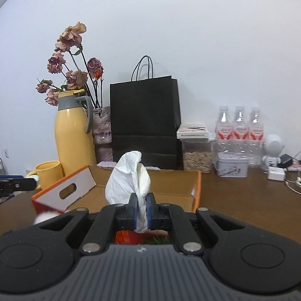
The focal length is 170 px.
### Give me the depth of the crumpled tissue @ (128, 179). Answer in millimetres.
About 134 millimetres.

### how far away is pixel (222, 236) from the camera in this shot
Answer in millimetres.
Roughly 60 millimetres from the viewpoint.

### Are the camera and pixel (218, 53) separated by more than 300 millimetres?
yes

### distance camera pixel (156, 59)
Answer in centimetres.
62.4 centimetres or so.

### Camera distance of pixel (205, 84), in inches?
Looks like 23.3 inches.

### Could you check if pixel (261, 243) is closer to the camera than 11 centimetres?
yes

